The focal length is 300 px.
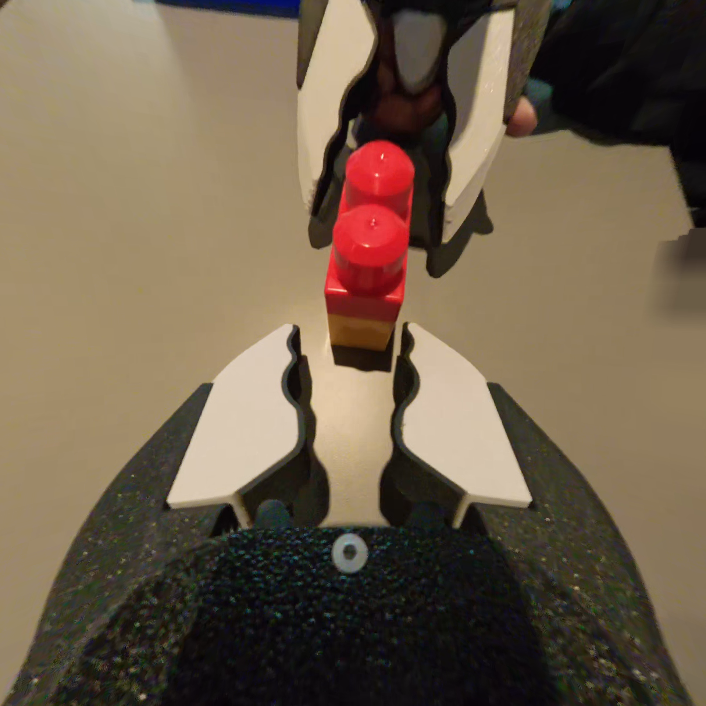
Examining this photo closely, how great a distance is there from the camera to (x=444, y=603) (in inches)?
1.76

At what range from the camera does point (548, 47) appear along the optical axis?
21.3 cm

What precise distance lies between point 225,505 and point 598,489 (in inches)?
6.81

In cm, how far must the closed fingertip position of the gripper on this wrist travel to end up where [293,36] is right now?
30.9

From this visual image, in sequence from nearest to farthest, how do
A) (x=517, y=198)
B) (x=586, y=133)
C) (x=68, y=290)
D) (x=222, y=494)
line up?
1. (x=222, y=494)
2. (x=68, y=290)
3. (x=517, y=198)
4. (x=586, y=133)

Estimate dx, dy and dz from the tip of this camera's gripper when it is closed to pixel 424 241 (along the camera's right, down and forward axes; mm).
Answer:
(47, -64, 51)

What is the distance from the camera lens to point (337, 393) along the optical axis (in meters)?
0.16

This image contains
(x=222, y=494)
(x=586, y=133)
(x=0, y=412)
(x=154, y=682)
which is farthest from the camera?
(x=586, y=133)

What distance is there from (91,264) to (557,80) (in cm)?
35.6

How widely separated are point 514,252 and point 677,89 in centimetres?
17.1

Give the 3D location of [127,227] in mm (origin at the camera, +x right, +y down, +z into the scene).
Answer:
(-145, -81, 191)

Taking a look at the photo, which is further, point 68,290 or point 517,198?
point 517,198

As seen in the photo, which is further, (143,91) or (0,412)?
(143,91)

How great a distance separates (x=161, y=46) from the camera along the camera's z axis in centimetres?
25.8

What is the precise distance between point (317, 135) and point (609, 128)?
24.5 centimetres

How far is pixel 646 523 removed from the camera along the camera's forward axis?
0.463 feet

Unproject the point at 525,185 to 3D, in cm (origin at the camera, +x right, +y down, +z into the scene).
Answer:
(12.5, -12.2, 21.5)

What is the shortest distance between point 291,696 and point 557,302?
0.21 m

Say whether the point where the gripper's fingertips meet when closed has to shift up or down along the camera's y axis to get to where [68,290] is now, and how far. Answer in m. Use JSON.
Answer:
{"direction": "up", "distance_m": 0.027}

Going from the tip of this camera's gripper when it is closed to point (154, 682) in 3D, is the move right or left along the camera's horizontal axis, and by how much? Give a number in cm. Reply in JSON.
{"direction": "left", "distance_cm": 2.5}

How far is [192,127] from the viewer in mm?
224

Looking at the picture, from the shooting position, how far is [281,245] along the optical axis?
0.19 meters

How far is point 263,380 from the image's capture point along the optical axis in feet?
0.31

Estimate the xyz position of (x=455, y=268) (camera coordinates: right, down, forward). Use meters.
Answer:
(0.065, -0.053, 0.188)

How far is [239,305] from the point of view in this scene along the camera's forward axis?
174 mm

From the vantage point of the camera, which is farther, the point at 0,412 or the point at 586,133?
the point at 586,133

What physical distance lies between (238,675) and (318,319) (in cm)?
14.8
